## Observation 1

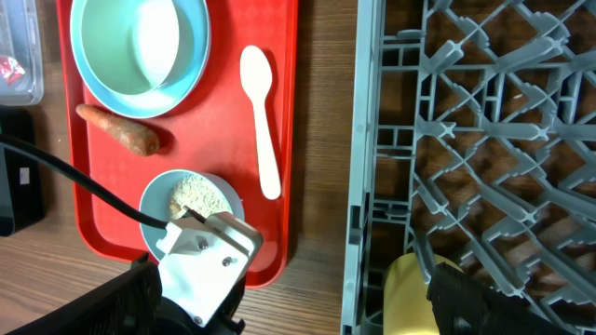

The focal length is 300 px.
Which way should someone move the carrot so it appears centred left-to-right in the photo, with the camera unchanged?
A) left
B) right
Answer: B)
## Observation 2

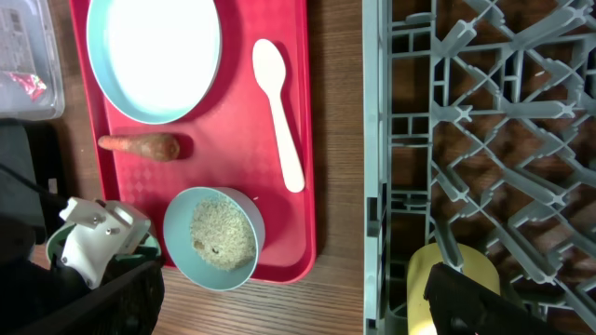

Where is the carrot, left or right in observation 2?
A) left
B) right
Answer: A)
